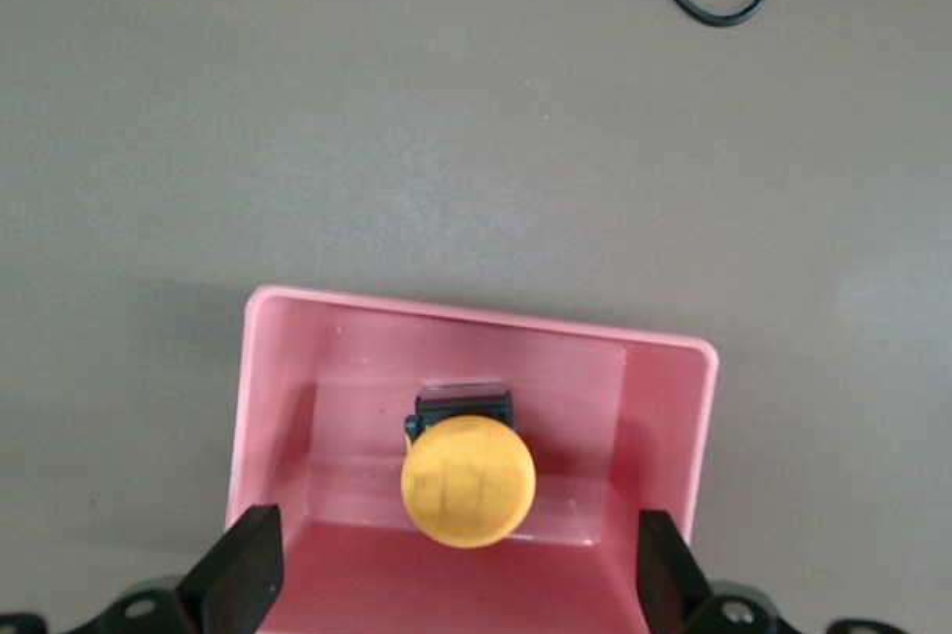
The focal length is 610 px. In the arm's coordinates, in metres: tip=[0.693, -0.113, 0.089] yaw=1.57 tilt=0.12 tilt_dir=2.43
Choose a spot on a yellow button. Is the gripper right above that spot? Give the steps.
Yellow button: at (467, 481)
Spot straight below the gripper: (464, 513)
Gap right in the image ~ 0.001 m
Gap up in the image ~ 0.010 m
Image right, in the arm's axes = (cos(yaw), sin(yaw)) = (cos(1.57), sin(1.57)) = (0.001, 1.000)
Image up, in the arm's axes = (-sin(yaw), cos(yaw)) = (-1.000, 0.001)
Move = gap right * image right + gap up * image up = 0.001 * (0.001, 1.000) + 0.010 * (-1.000, 0.001) = (-0.010, 0.001) m
New position = tip + move = (0.693, -0.113) + (-0.010, 0.001) = (0.683, -0.112) m
Distance to move = sqrt((-0.010)**2 + 0.001**2) = 0.010 m
Lined up (within 0.02 m)? 0.010 < 0.02, so yes
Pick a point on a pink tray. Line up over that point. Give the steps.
Pink tray: at (611, 399)
Spot straight below the gripper: (464, 513)
Gap right in the image ~ 0.064 m
Gap up in the image ~ 0.017 m
Image right, in the arm's axes = (cos(yaw), sin(yaw)) = (cos(1.57), sin(1.57)) = (0.001, 1.000)
Image up, in the arm's axes = (-sin(yaw), cos(yaw)) = (-1.000, 0.001)
Move = gap right * image right + gap up * image up = 0.064 * (0.001, 1.000) + 0.017 * (-1.000, 0.001) = (-0.017, 0.064) m
New position = tip + move = (0.693, -0.113) + (-0.017, 0.064) = (0.676, -0.049) m
Distance to move = sqrt((-0.017)**2 + 0.064**2) = 0.066 m
Lined up already (within 0.02 m)? 0.066 >= 0.02, so no
